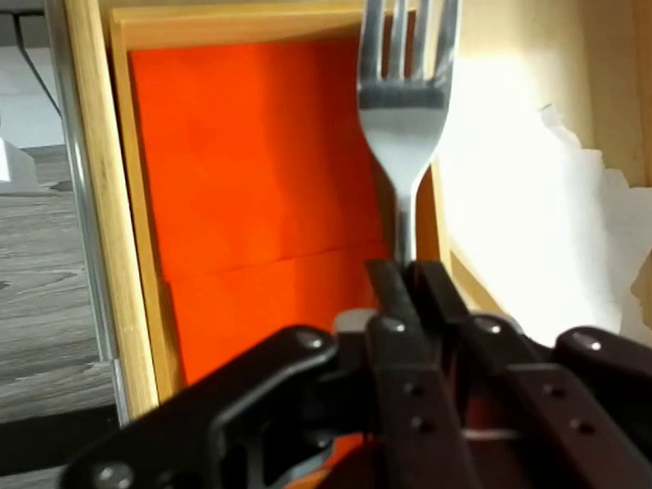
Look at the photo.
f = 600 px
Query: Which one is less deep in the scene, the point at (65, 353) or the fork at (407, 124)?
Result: Pretty sure it's the fork at (407, 124).
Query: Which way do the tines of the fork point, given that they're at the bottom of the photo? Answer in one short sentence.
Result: The tines are actually at the top of the photo, and they point upward.
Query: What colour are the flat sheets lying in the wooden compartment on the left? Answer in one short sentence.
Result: They are bright orange-red.
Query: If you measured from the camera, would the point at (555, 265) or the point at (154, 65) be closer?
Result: Should be the point at (154, 65).
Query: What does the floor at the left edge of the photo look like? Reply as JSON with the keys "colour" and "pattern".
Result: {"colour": "grey", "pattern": "wood grain"}
